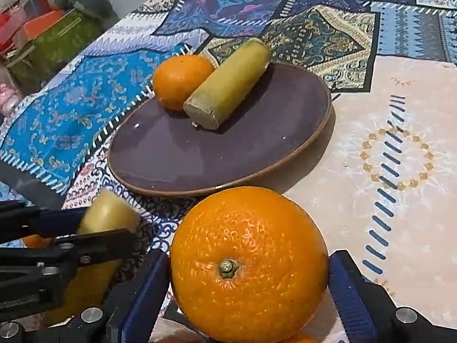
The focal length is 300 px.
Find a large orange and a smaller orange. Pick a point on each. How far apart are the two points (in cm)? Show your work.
Large orange: at (248, 254), depth ~ 9.8 cm
Smaller orange: at (177, 78), depth ~ 26.3 cm
Offset in the image plane ~ 13.6 cm
Depth offset = 26.3 - 9.8 = 16.5 cm
Total distance = sqrt(offset in the image plane**2 + depth offset**2) = sqrt(13.6**2 + 16.5**2) = 21.4 cm
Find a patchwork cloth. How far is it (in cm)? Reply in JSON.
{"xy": [440, 172], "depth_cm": 17.6}
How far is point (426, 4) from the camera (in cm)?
31.6
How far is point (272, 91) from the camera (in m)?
0.27
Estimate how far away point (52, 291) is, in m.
0.10
